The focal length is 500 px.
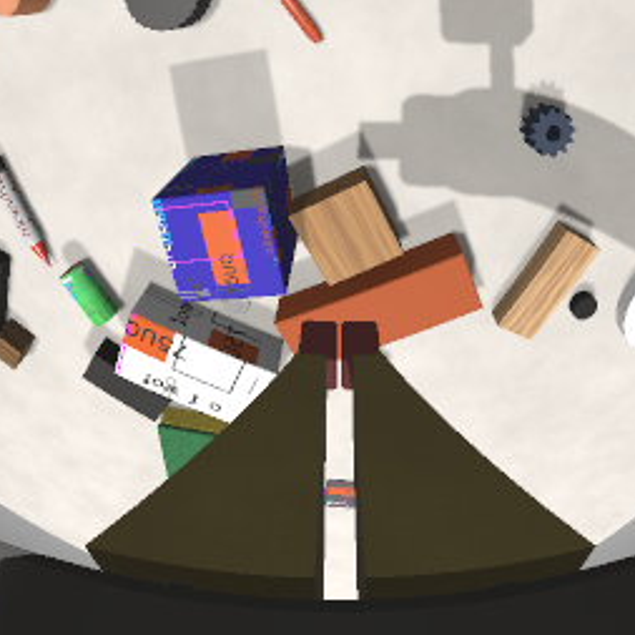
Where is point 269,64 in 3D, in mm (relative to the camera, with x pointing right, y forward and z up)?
(-32, 282, 158)

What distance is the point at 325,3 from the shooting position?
0.258 metres

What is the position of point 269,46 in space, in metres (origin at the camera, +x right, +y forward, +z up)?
(-0.033, 0.275, 0.167)

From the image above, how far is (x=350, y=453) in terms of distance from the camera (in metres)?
0.486

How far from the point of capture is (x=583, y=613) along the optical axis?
0.038 m

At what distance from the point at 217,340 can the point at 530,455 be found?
1.140 feet

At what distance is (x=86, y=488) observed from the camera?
0.578m

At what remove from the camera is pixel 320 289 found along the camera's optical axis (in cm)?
36.4

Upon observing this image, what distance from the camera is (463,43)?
266 millimetres

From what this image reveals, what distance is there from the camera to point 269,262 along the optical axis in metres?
0.271

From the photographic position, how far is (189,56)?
0.923ft

